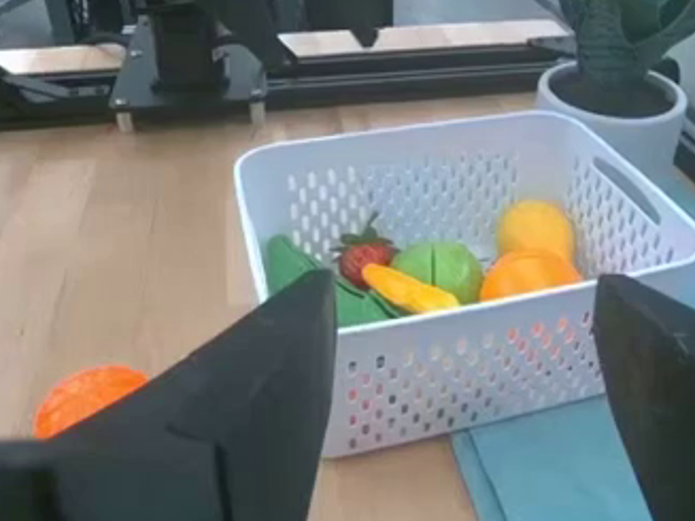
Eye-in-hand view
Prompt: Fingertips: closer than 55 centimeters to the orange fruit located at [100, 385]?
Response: yes

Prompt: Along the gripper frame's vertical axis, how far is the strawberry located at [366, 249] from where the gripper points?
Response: down by 100 millimeters

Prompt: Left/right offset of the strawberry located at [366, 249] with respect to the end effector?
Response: left by 29 millimeters

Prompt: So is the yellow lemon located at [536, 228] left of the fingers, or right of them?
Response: right

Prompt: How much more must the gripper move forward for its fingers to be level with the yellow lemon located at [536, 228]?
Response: 260 millimeters

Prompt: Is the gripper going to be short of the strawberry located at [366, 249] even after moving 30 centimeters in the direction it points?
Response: no

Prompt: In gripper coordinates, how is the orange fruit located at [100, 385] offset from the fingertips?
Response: left by 138 millimeters, down by 119 millimeters and forward by 150 millimeters

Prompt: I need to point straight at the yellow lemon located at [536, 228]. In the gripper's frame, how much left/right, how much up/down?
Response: right by 65 millimeters and down by 93 millimeters

